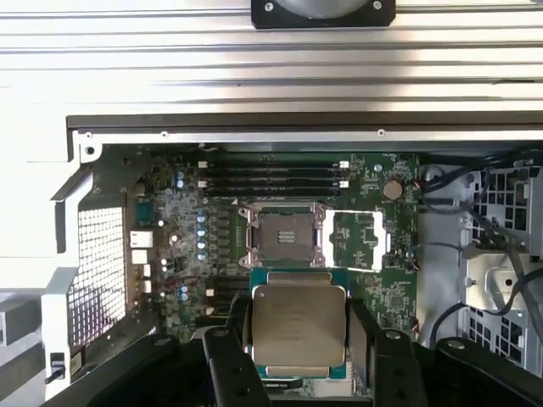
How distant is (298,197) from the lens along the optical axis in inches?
14.28

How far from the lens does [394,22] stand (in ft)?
0.69

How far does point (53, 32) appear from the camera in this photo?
0.707 ft

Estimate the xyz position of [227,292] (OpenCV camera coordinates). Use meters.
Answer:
(-0.048, 0.093, 0.363)

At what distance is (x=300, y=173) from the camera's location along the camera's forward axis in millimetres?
361

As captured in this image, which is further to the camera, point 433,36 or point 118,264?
point 118,264

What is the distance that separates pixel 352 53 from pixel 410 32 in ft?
0.13

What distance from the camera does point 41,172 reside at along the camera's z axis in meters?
0.22

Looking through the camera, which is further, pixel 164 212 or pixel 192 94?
pixel 164 212

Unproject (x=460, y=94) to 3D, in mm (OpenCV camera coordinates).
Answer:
(119, -71, 210)

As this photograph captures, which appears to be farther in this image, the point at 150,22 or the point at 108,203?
the point at 108,203

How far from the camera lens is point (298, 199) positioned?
36.3cm

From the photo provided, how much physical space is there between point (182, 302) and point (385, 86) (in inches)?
11.75

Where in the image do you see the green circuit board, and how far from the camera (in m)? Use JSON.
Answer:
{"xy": [178, 212], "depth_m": 0.368}

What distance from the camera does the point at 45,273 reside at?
39.9cm

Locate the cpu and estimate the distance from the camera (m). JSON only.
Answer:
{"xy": [299, 330], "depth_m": 0.154}

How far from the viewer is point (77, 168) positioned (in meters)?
0.22

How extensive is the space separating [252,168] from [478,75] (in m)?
0.22

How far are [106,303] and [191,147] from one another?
0.16m
